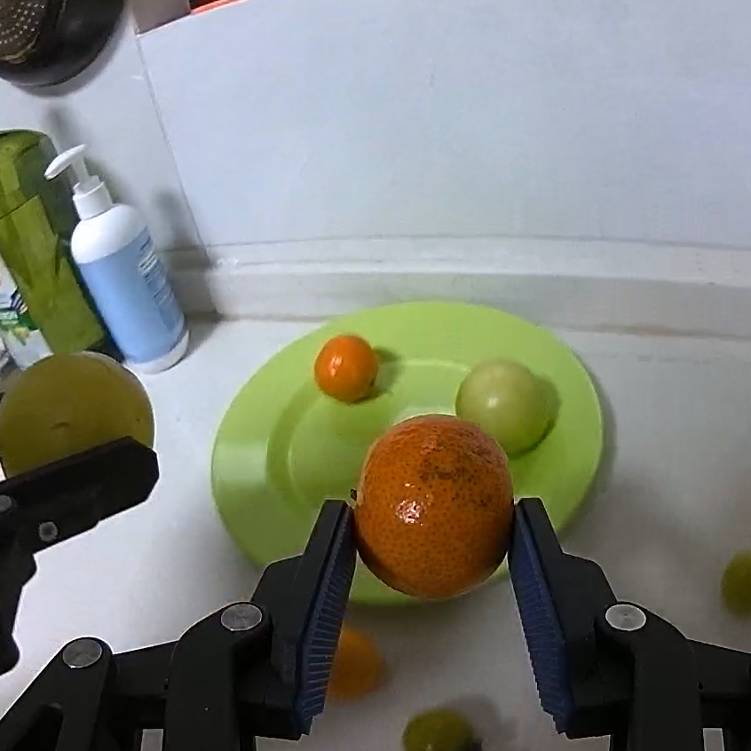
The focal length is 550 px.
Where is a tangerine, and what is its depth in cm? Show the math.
Pixel: (346, 367)
Endpoints: (339, 401), (354, 335)
Size in the image = √((354 − 339)² + (401 − 335)²) = 68 px
Physical size ≈ 4.0 cm
Depth = focal length × physical size ÷ size in the image = 550 × 4.0 ÷ 68 = 32.4 cm
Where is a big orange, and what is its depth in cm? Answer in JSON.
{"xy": [432, 520], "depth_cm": 10.3}
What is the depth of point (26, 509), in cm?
9.3
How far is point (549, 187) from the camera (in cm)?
32.5
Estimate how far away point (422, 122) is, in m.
0.31
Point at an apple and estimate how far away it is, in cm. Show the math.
Pixel: (504, 404)
Endpoints: (468, 369), (547, 433)
Size in the image = √((547 − 468)² + (433 − 369)²) = 102 px
Physical size ≈ 5.2 cm
Depth = focal length × physical size ÷ size in the image = 550 × 5.2 ÷ 102 = 28.0 cm
